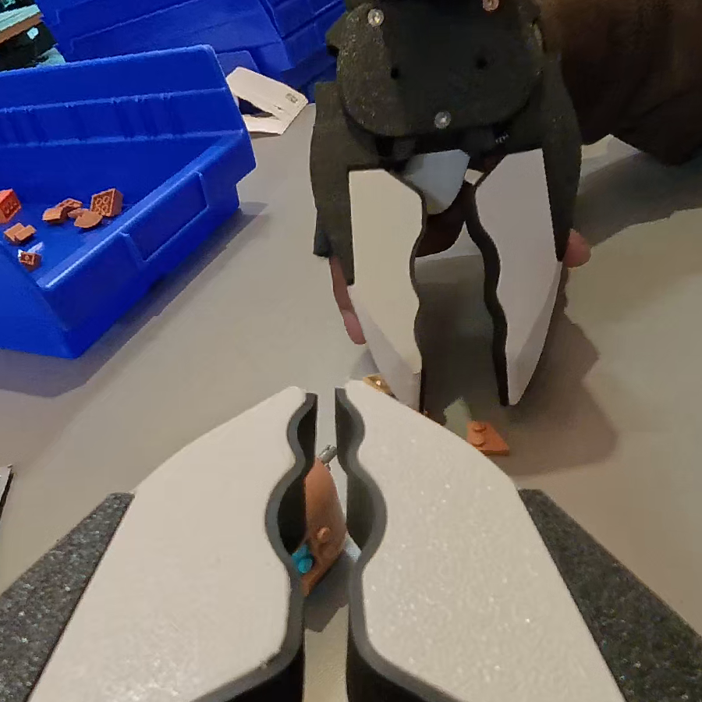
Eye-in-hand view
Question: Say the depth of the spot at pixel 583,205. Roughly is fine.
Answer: Its depth is about 38 cm.

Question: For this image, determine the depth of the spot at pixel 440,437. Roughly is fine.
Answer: Somewhere near 11 cm.

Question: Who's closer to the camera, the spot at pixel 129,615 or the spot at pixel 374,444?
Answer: It's the spot at pixel 129,615.

